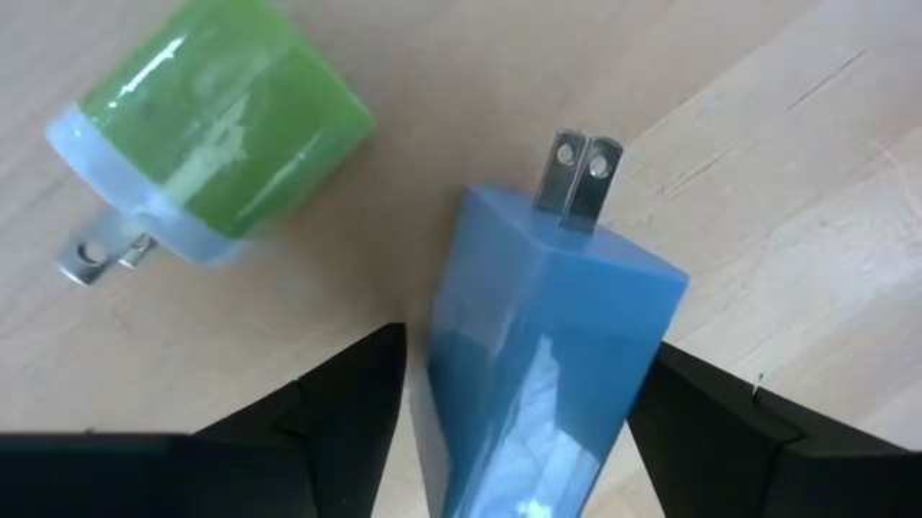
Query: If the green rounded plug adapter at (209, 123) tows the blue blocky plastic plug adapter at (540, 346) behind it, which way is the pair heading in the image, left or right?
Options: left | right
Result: left
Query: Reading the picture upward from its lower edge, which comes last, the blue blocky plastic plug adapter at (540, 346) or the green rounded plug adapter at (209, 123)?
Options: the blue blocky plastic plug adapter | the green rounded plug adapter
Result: the green rounded plug adapter
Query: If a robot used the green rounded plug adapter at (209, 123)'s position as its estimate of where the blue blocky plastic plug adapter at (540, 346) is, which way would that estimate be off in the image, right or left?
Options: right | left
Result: left
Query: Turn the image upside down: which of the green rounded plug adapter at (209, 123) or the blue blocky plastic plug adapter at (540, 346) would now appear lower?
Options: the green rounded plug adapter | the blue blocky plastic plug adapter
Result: the green rounded plug adapter
